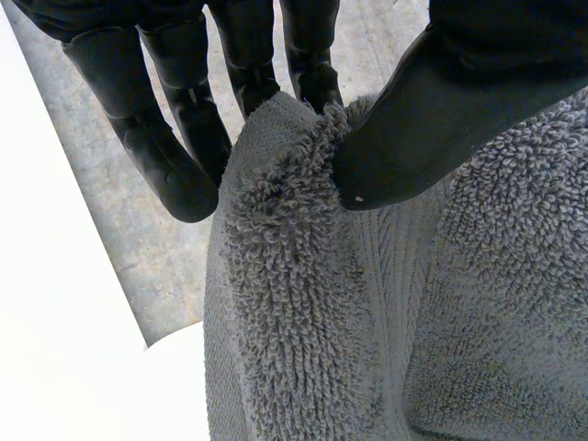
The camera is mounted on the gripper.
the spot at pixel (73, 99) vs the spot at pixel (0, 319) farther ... the spot at pixel (73, 99)
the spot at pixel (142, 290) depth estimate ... 62.0 centimeters
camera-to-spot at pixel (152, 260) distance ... 61.8 centimeters
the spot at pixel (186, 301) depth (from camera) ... 62.9 centimeters
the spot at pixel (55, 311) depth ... 47.2 centimeters
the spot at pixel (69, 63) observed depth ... 58.4 centimeters
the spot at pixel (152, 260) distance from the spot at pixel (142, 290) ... 5.5 centimeters
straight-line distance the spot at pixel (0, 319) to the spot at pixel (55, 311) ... 7.1 centimeters
